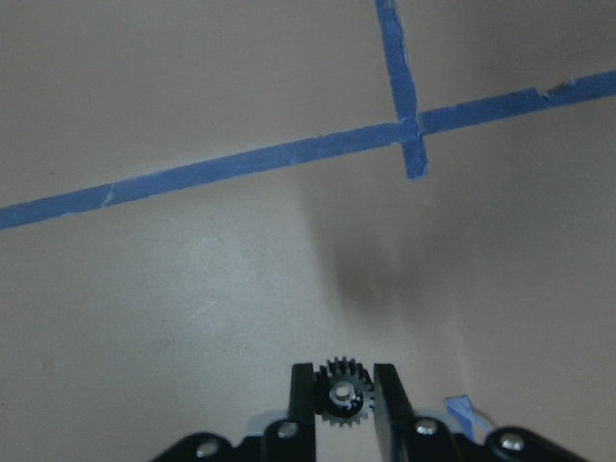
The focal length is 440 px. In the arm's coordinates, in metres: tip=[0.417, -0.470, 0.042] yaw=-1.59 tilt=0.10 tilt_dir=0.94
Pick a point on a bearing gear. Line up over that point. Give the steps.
Bearing gear: pixel (345, 390)
Spot straight below the gripper: (343, 395)
Gap right in the image ≈ 0.001 m
Gap up in the image ≈ 0.004 m
Image right, in the arm's axes = (cos(yaw), sin(yaw)) = (cos(-1.59), sin(-1.59)) = (-0.019, -1.000)
Image up, in the arm's axes = (-sin(yaw), cos(yaw)) = (1.000, -0.019)
Move = gap right × image right + gap up × image up = 0.001 × (-0.019, -1.000) + 0.004 × (1.000, -0.019) = (0.004, -0.001) m
New position = tip + move = (0.417, -0.470) + (0.004, -0.001) = (0.421, -0.471) m
Distance to move = √(0.004² + (-0.001)²) = 0.004 m
Lined up already (within 0.02 m)? 0.004 < 0.02, so yes
